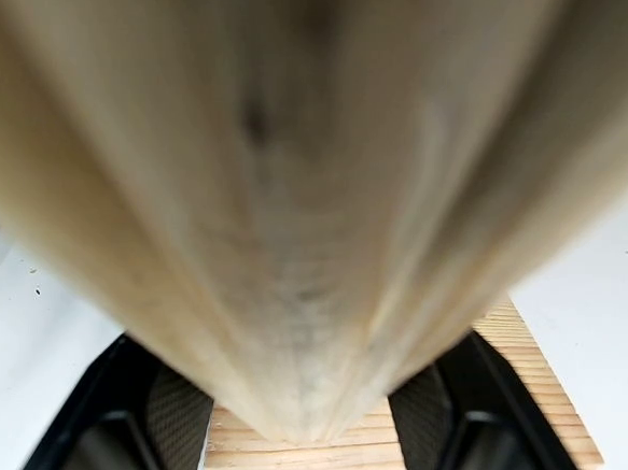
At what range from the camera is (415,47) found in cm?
7.7

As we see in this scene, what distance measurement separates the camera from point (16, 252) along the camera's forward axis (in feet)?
0.814

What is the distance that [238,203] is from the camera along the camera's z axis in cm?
8.9

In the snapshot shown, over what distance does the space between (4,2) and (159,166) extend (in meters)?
0.048

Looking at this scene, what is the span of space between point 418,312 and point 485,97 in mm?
60

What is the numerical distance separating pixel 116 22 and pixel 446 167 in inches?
3.28

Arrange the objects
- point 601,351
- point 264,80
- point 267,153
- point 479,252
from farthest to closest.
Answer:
point 601,351 → point 479,252 → point 267,153 → point 264,80

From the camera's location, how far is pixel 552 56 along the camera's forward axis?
84 mm

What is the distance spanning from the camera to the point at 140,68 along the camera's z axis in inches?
2.92

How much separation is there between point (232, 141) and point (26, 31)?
0.056m

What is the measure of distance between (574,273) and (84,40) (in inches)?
15.73

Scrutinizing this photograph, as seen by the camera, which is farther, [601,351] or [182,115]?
[601,351]

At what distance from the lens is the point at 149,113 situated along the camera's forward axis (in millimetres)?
85

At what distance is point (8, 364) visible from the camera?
18.7cm

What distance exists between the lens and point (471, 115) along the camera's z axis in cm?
9.0

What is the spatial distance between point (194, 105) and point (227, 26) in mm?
21

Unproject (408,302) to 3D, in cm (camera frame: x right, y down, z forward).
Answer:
(2.7, 1.9, 9.2)

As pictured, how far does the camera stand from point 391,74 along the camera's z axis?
0.078 meters

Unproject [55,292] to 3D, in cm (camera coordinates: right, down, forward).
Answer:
(-18.3, 4.1, 22.7)

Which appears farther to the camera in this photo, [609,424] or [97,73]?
[609,424]

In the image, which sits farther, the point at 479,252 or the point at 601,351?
the point at 601,351

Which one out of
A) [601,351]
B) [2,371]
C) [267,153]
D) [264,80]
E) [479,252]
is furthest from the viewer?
[601,351]

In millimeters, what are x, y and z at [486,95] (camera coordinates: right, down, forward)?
(45, -36, 88)
